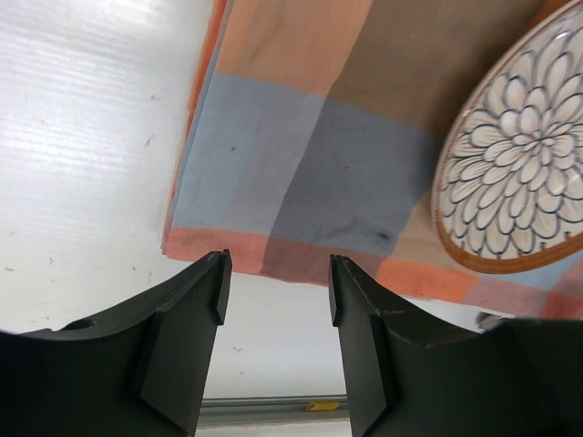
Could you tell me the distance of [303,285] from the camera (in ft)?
0.988

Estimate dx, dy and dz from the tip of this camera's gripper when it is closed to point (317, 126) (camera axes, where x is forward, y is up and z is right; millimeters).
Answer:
(66, 74, 22)

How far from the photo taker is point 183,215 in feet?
0.752

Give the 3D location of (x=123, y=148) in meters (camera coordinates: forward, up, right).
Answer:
(0.204, 0.042, -0.096)

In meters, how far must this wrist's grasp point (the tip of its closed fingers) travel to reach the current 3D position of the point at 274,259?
0.118

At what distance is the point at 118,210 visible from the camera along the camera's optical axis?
8.87 inches

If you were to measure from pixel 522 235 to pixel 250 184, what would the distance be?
0.231 metres

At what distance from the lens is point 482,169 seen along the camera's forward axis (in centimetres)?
26.0

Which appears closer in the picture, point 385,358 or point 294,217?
point 385,358

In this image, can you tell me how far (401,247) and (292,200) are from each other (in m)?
0.105

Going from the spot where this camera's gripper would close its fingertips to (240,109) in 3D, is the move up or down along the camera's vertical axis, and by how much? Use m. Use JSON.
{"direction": "up", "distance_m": 0.079}

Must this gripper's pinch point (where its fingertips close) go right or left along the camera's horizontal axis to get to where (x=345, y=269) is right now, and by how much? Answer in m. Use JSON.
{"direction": "right", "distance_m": 0.025}

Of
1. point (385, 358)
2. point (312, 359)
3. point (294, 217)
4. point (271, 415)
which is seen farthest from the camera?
point (271, 415)

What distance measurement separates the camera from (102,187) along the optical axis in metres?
0.214

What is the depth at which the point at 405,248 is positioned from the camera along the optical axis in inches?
11.48

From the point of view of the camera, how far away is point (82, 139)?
0.196m

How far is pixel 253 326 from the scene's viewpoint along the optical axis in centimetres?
31.9

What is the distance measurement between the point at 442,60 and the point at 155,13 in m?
0.157

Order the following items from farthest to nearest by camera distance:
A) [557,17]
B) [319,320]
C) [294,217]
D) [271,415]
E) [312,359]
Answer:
1. [271,415]
2. [312,359]
3. [319,320]
4. [294,217]
5. [557,17]

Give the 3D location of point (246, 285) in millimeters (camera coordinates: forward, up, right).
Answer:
(287, -51, -36)

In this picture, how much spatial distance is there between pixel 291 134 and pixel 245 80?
0.137 feet

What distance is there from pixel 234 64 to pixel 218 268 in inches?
4.24

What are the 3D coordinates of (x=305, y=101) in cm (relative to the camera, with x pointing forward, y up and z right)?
(20.5, 6.9, 0.8)

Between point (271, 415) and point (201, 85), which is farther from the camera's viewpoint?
point (271, 415)

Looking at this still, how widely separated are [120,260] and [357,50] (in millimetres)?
203

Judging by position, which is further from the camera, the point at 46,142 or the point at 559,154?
the point at 559,154

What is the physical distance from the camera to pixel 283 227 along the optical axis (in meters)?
0.254
